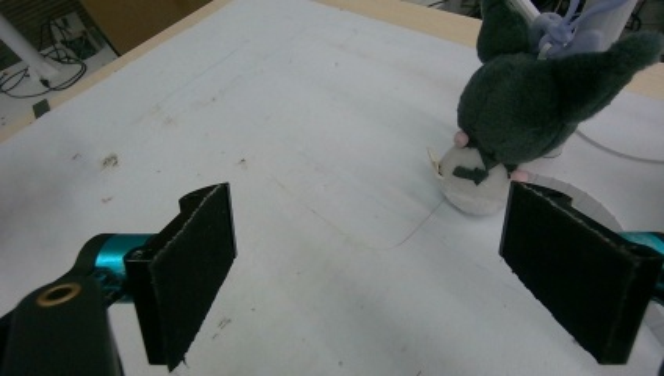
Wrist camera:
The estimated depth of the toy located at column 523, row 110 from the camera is 173 millimetres.
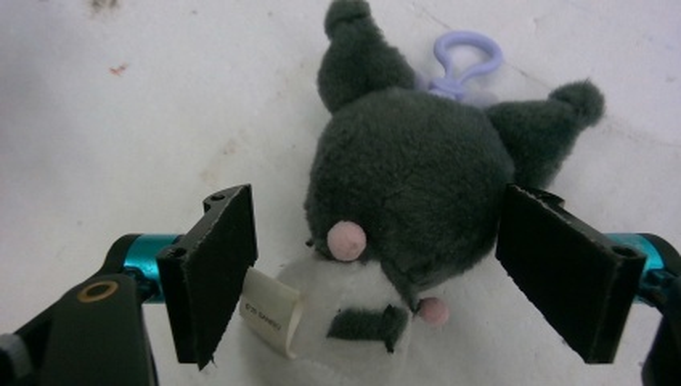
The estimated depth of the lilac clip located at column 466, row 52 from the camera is 146 millimetres.
